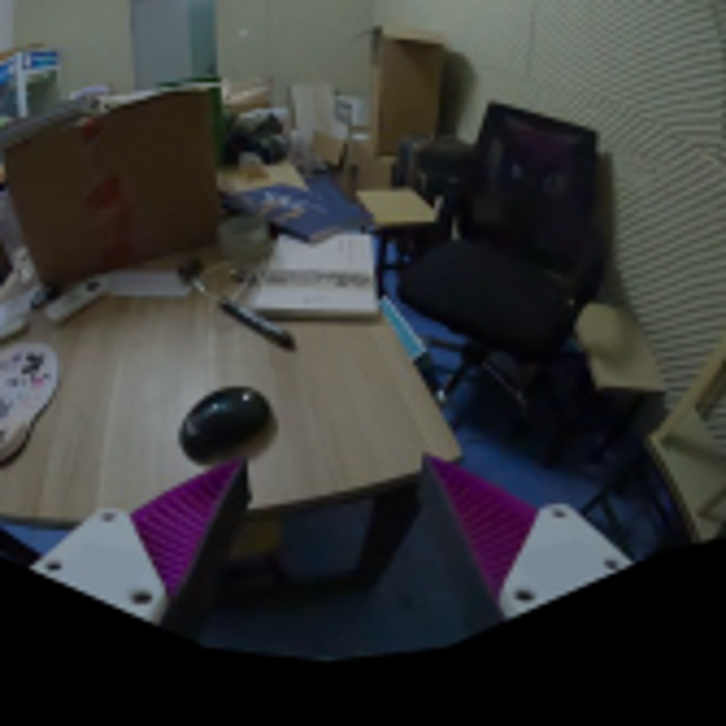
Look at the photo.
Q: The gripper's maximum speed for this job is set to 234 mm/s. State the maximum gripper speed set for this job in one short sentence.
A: The maximum gripper speed is 234 mm/s.
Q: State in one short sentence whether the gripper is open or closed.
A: The gripper is open.
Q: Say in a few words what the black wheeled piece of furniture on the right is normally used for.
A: Sitting on at a desk
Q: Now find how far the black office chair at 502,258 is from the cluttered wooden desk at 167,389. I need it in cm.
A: 120.1 cm
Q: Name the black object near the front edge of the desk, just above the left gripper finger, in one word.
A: Mouse
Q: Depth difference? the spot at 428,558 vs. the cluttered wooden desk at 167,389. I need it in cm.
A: 51.2 cm
